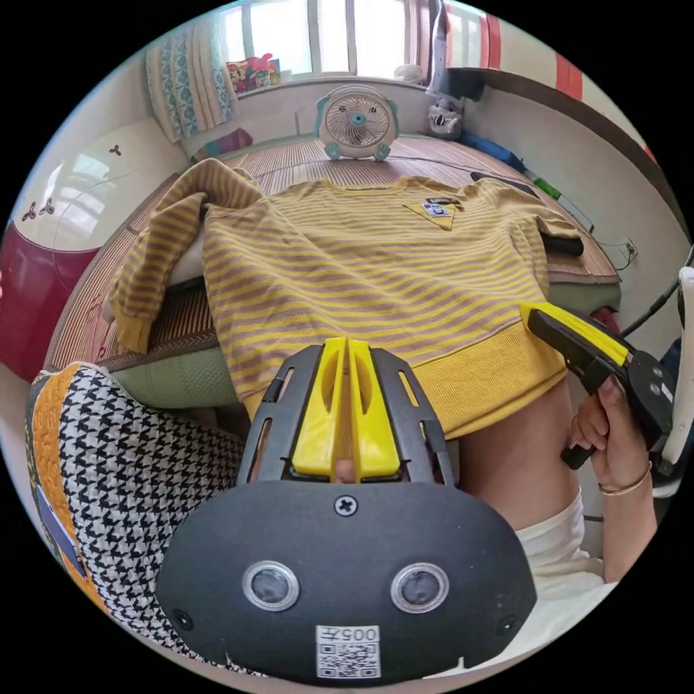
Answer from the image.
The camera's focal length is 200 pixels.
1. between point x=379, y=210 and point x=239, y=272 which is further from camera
point x=379, y=210
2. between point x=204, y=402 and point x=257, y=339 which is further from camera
point x=204, y=402
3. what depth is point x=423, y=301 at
23.7 centimetres
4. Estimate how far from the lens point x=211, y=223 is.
20.6 centimetres
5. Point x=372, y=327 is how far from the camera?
21.6 centimetres
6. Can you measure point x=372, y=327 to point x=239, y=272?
16.7 centimetres
